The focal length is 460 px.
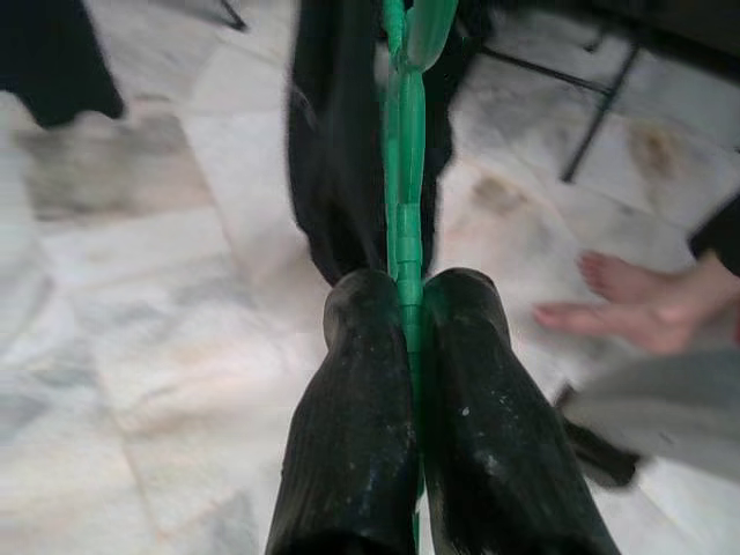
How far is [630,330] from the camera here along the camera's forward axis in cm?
70.4

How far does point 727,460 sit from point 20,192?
1081mm

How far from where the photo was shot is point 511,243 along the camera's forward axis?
0.912 metres

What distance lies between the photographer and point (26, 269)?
31.42 inches

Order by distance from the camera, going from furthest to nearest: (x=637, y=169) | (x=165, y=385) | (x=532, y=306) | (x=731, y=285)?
(x=637, y=169), (x=532, y=306), (x=165, y=385), (x=731, y=285)

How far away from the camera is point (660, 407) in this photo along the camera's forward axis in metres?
0.318

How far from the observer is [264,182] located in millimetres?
905

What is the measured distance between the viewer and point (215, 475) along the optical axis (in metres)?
0.706

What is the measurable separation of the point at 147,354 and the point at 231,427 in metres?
0.185

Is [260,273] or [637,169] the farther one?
[637,169]

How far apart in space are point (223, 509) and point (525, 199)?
2.601 feet

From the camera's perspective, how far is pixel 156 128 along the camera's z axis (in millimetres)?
925

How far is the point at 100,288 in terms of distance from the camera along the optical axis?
79.4cm

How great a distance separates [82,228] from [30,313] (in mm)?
173

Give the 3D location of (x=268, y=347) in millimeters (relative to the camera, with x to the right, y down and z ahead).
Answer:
(-169, 113, 784)

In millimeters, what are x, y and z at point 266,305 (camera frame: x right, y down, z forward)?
(-179, 44, 811)

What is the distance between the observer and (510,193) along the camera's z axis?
956 millimetres

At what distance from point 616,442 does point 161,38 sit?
1.137 metres

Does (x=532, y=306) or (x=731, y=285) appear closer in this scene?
(x=731, y=285)

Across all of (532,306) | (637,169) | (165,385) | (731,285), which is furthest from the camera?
(637,169)

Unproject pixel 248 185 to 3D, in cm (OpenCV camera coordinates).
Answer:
(-23.4, -18.6, 89.8)

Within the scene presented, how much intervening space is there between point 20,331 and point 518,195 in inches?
36.99

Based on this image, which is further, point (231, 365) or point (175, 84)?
point (175, 84)
